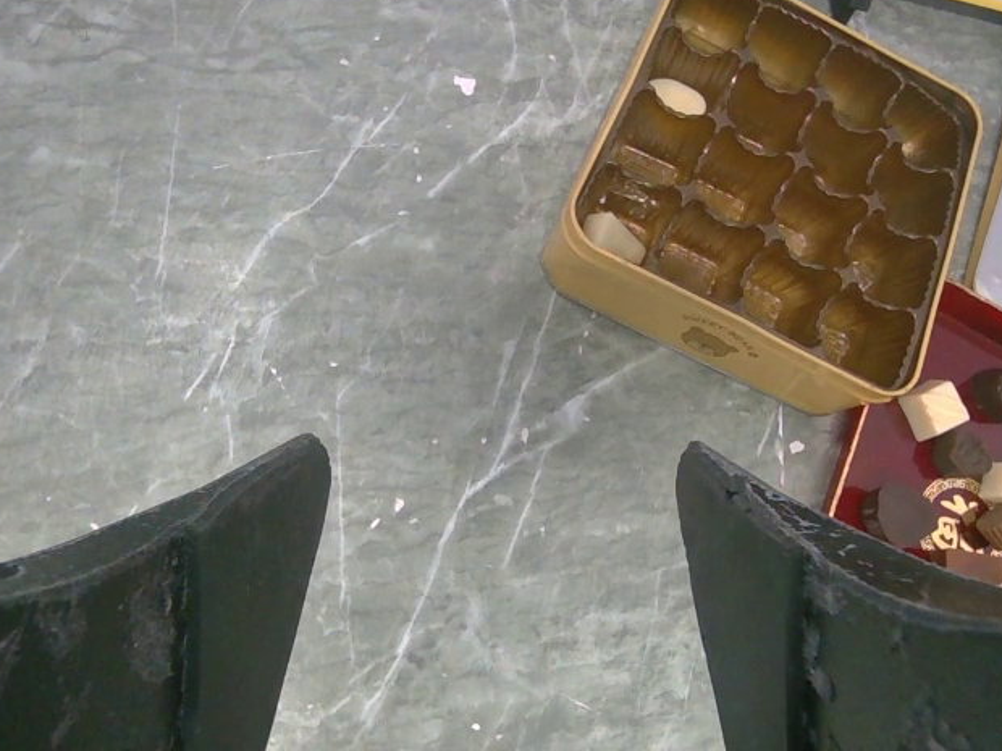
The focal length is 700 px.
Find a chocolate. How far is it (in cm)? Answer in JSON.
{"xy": [999, 386], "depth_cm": 37.8}
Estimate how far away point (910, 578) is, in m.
0.077
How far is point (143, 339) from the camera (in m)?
0.311
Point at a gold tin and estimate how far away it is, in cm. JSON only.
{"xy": [784, 197], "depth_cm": 34.7}
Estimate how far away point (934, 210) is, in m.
0.354
